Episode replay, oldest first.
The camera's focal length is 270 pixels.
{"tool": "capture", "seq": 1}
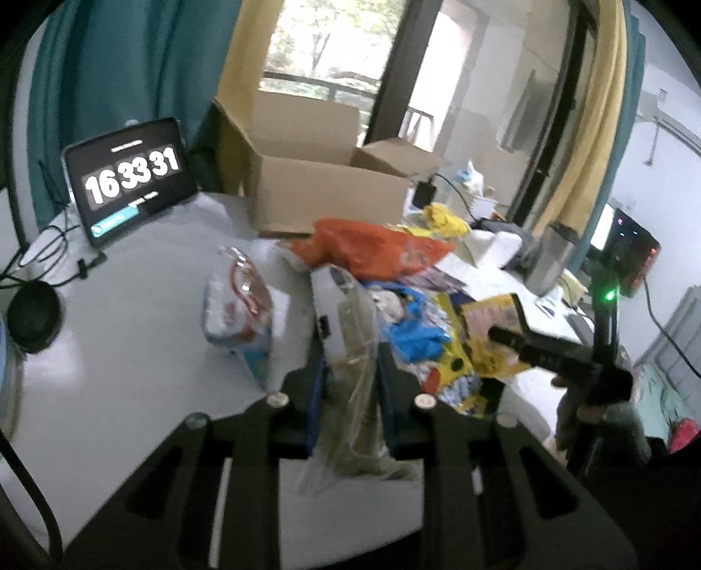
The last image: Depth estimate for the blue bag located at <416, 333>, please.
Approx. 20.5 cm

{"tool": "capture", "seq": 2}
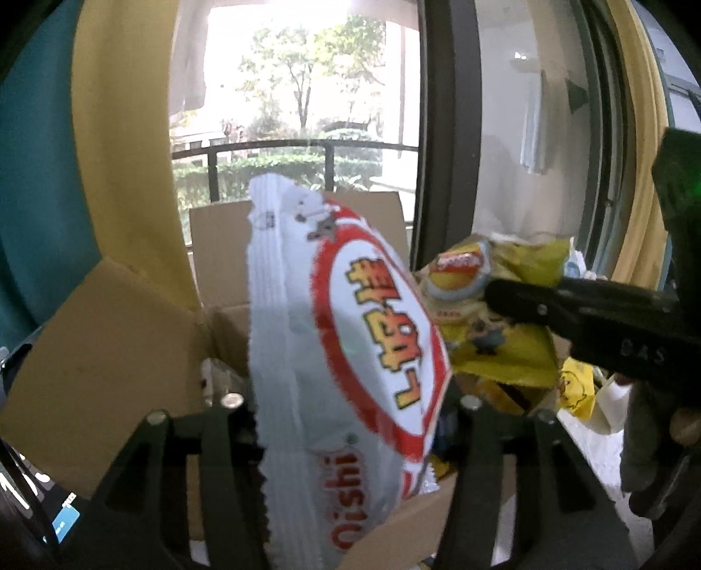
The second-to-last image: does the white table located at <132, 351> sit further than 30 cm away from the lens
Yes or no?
No

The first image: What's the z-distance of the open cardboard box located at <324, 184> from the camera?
Approx. 37.9 cm

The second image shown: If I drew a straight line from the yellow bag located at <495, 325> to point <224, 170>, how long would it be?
Approx. 165.7 cm

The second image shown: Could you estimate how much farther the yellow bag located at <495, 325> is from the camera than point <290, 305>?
Approx. 6.8 cm

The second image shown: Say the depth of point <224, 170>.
Approx. 139.2 cm

